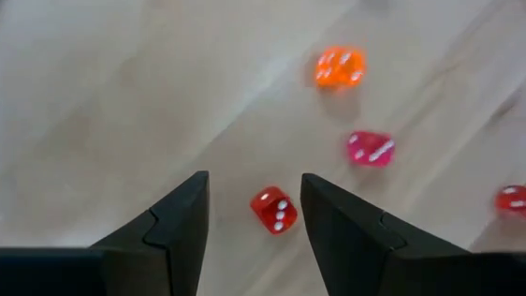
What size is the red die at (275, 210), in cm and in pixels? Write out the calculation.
Actual size ≈ 1.9 cm
Edge pixels: (261, 190), (288, 229)
Size in pixels = √((288 - 261)² + (229 - 190)²) = 47 px
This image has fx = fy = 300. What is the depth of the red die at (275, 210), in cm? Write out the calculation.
Depth = focal length · actual size / size in pixels = 300 · 1.9 / 47 = 12.1 cm
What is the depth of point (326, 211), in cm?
8.4
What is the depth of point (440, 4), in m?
0.140
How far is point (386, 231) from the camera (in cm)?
6.4
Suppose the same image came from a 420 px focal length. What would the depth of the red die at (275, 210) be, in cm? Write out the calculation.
Depth = focal length · actual size / size in pixels = 420 · 1.9 / 47 = 17.0 cm
